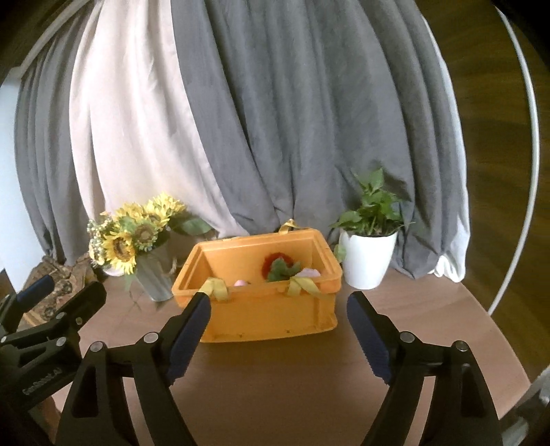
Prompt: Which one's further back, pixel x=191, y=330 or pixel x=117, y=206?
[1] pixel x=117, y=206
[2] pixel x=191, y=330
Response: [1] pixel x=117, y=206

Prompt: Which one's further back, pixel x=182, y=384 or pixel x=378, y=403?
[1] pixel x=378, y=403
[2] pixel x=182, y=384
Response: [2] pixel x=182, y=384

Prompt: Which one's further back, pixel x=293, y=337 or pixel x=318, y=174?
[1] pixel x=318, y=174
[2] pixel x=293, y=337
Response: [1] pixel x=318, y=174

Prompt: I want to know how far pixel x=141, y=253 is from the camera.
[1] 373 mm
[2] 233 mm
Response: [1] 373 mm

